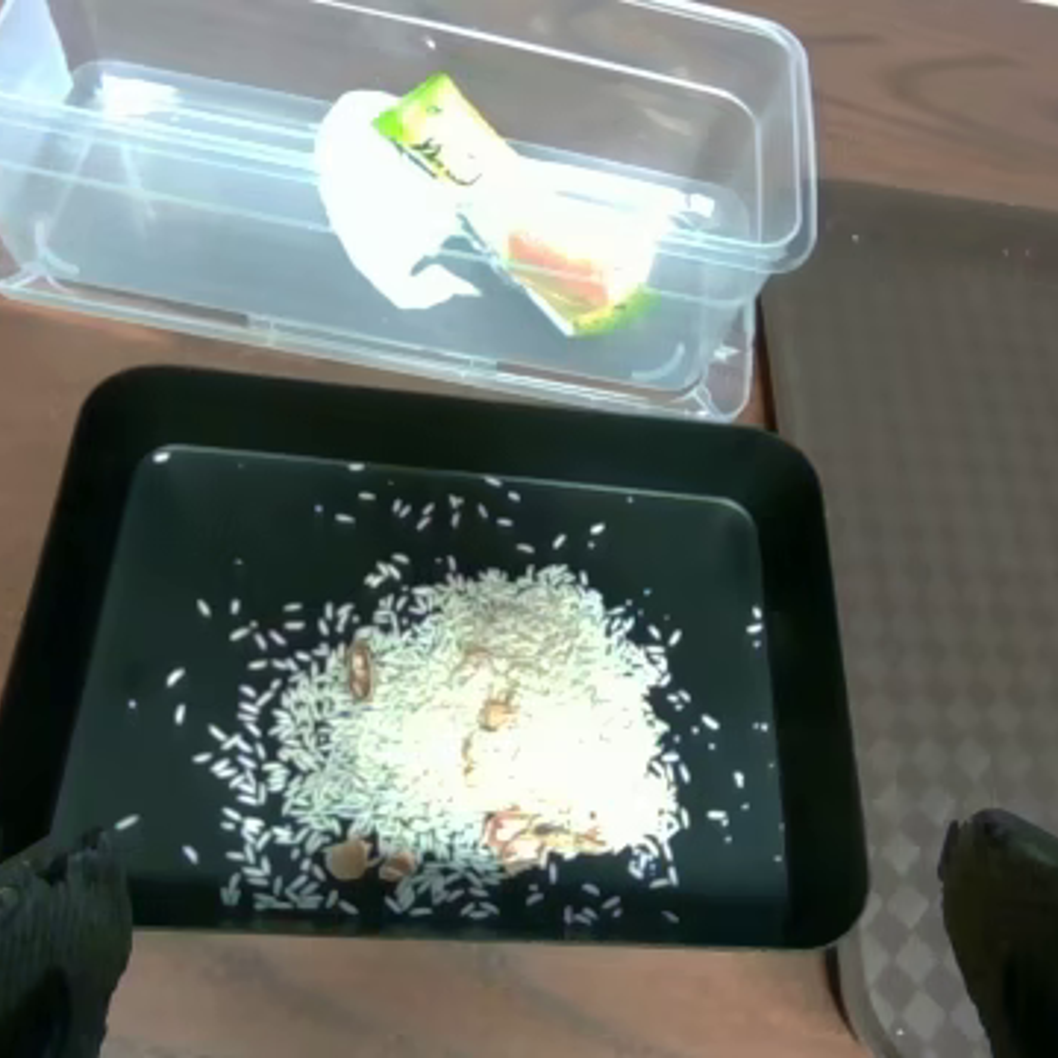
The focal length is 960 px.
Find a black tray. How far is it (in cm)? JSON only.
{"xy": [221, 459], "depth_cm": 36.9}
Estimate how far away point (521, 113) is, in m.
0.425
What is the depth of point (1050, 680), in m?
0.384
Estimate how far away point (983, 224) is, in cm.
49.0
